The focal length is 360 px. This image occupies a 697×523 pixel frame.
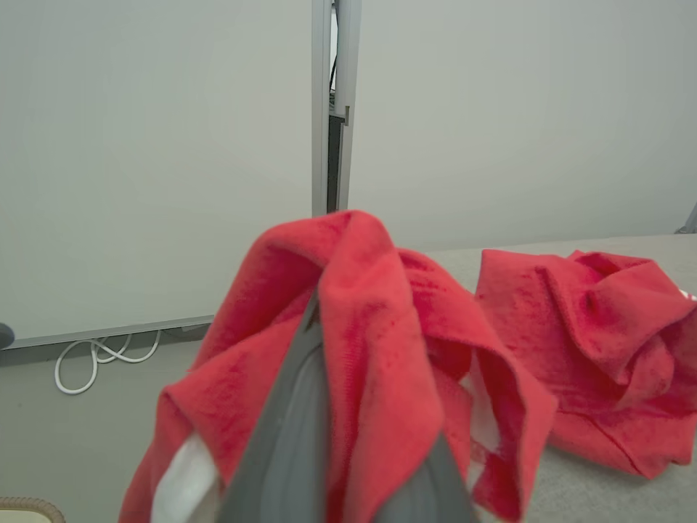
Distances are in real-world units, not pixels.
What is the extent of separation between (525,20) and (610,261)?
1.950 feet

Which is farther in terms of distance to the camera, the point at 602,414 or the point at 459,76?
the point at 459,76

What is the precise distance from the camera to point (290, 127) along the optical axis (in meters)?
0.615

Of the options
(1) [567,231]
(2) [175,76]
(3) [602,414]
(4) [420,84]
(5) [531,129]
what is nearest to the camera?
(3) [602,414]

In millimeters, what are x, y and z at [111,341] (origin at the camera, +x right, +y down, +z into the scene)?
(-529, 179, 780)

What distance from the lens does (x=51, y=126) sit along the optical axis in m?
0.518

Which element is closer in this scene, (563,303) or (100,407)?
(563,303)

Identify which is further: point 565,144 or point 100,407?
point 565,144

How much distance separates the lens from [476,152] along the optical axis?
2.396 feet

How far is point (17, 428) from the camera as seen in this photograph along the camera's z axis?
591 millimetres

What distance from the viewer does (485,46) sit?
24.57 inches

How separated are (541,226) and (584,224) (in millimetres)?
141

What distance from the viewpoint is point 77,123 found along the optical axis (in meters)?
0.525

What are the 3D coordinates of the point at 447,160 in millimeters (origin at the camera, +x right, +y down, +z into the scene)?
(202, -208, 723)

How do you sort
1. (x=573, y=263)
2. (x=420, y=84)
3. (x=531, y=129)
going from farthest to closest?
1. (x=531, y=129)
2. (x=420, y=84)
3. (x=573, y=263)

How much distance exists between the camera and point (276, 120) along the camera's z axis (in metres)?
0.602

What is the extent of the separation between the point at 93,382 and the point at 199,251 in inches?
13.29

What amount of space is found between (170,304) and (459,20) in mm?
757

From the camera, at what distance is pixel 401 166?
27.77 inches

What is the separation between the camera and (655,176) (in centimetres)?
89.3

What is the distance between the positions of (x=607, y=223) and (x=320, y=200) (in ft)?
2.596

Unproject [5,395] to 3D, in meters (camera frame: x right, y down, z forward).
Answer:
(-0.653, 0.255, 0.646)

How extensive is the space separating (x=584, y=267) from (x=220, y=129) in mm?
557
